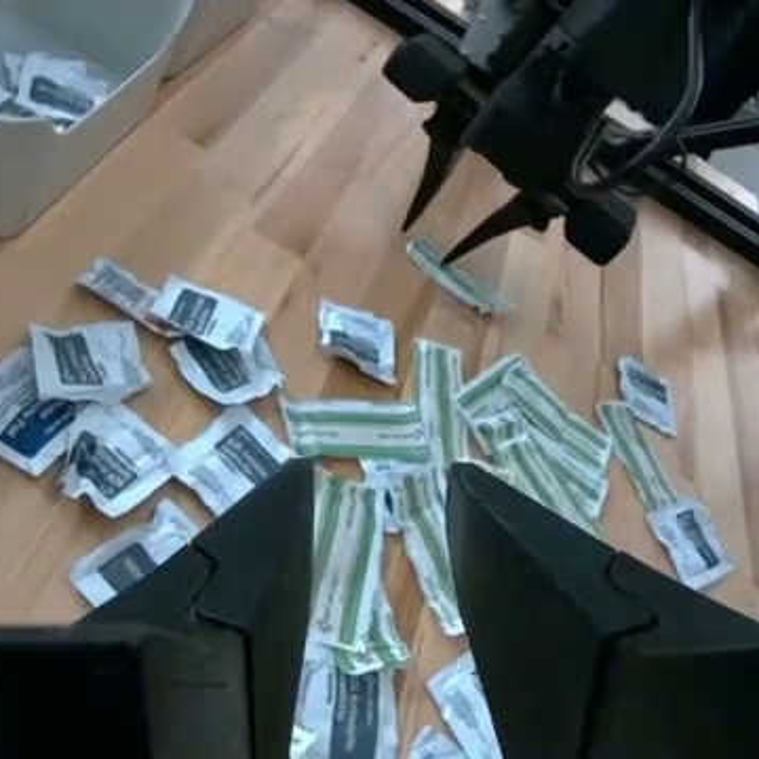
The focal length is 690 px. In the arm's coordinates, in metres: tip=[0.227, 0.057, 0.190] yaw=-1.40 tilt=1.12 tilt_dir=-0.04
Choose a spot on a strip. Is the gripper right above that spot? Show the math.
Strip: at (450, 275)
Going straight down, the gripper lands: below the image
Offset right in the image ≈ 0.155 m
Offset up in the image ≈ 0.322 m
Image right, in the arm's axes = (cos(yaw), sin(yaw)) = (cos(-1.40), sin(-1.40)) = (0.170, -0.985)
Image up, in the arm's axes = (-sin(yaw), cos(yaw)) = (0.985, 0.170)
Move = offset right · image right + offset up · image up = 0.155 · (0.170, -0.985) + 0.322 · (0.985, 0.170) = (0.344, -0.098) m
New position = tip + move = (0.227, 0.057) + (0.344, -0.098) = (0.571, -0.041) m
Distance to move = √(0.344² + (-0.098)²) = 0.358 m
Lined up (within 0.02 m)? 0.358 ≥ 0.02, so no
